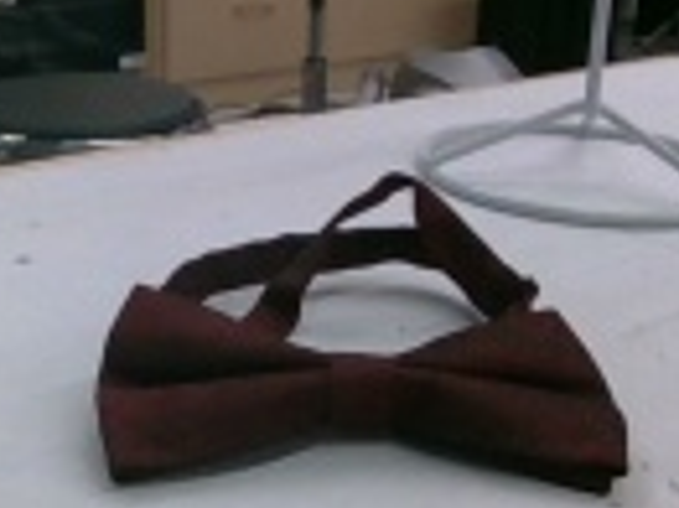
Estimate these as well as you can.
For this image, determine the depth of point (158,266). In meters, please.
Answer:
0.367 m
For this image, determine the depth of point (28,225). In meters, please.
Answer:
0.398 m
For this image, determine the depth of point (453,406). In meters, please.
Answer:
0.261 m
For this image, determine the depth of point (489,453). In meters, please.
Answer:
0.264 m
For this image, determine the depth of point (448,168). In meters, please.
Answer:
0.491 m
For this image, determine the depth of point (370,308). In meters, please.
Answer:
0.346 m
